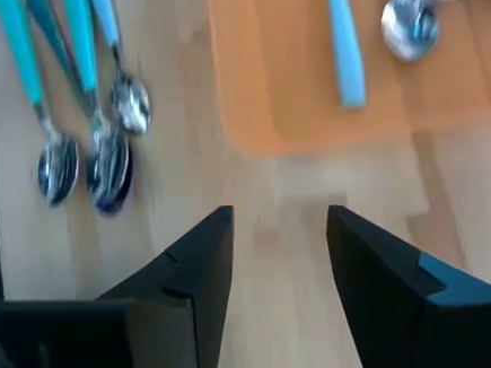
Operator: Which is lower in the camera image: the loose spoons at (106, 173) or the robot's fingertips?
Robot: the robot's fingertips
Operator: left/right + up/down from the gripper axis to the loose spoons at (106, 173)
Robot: 10.9 cm left and 3.7 cm down
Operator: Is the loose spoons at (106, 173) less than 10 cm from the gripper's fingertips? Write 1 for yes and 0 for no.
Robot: 0
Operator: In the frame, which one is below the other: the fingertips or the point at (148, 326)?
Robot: the point at (148, 326)
